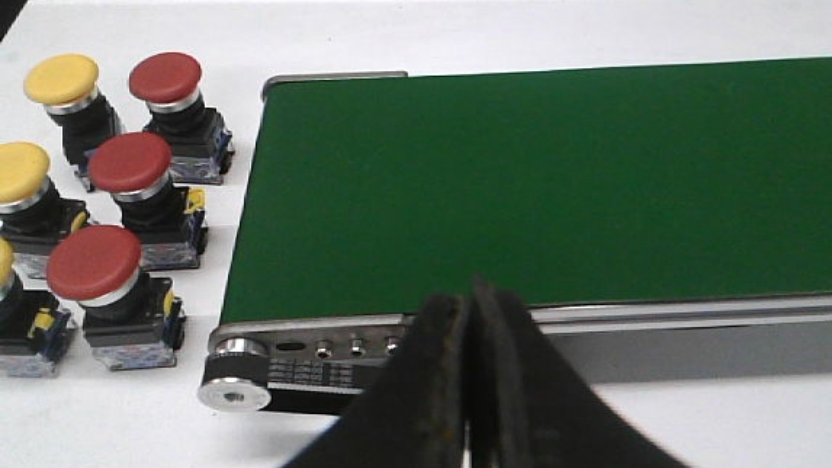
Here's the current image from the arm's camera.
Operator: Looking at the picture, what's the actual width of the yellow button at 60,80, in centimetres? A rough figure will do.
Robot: Approx. 4 centimeters
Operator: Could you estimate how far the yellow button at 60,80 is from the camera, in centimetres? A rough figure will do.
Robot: Approx. 38 centimeters
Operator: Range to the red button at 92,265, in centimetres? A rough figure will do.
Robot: Approx. 30 centimeters
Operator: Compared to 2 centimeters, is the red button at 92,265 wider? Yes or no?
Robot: Yes
